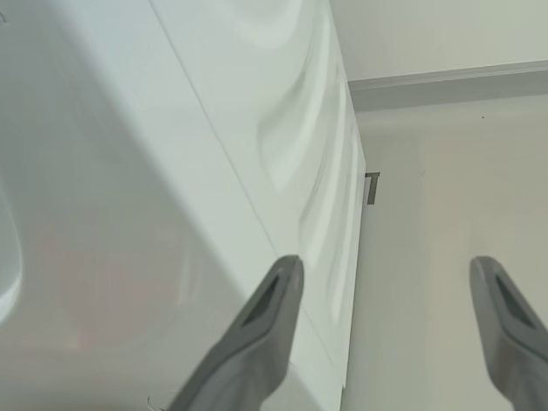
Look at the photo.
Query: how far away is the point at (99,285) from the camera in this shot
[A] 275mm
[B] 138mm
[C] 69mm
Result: A
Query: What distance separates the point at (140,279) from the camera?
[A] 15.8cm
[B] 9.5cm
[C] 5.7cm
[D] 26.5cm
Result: D
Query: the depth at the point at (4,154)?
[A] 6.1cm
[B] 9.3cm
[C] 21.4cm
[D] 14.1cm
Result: C
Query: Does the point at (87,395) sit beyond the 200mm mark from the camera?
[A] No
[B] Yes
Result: B
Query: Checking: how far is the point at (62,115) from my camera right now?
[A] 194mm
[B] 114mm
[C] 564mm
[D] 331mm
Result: A
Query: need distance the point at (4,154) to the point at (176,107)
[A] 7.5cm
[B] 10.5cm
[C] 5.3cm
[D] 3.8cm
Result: A
